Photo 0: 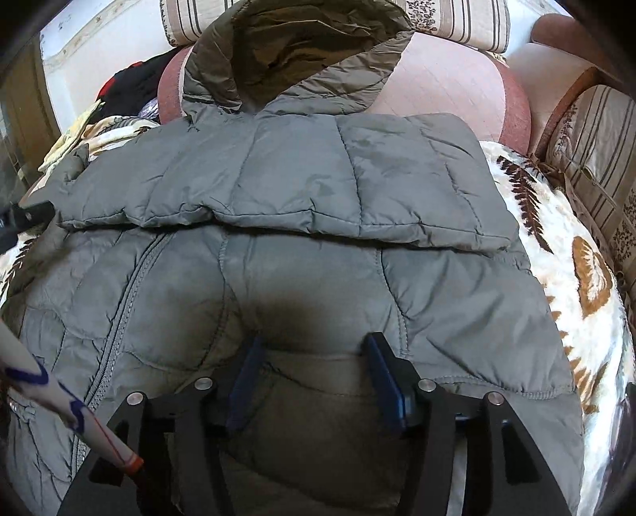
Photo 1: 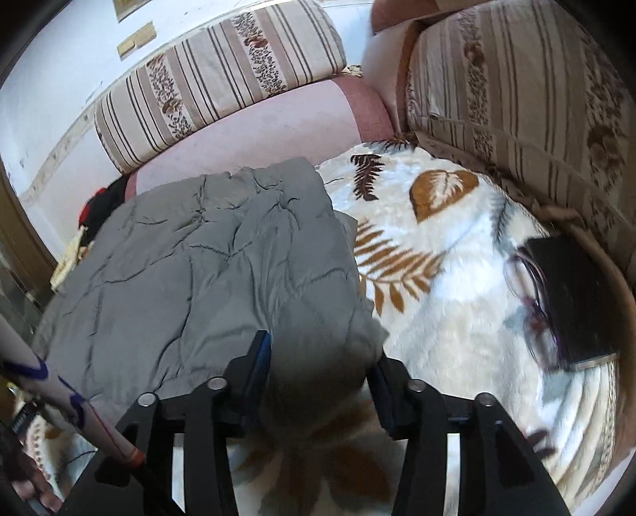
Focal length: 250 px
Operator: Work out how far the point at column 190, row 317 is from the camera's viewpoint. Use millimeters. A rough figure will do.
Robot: 136 millimeters.
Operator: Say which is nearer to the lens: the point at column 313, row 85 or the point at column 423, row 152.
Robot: The point at column 423, row 152.
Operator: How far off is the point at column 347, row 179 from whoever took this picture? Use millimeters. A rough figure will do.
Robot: 410 millimeters.
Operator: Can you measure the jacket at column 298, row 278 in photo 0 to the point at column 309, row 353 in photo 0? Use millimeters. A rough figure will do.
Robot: 36 millimeters.
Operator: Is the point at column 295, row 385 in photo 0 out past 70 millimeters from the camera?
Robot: Yes.
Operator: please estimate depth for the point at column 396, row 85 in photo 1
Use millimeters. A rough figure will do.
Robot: 450 millimeters.
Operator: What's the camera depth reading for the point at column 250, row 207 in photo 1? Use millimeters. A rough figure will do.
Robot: 215 millimeters.
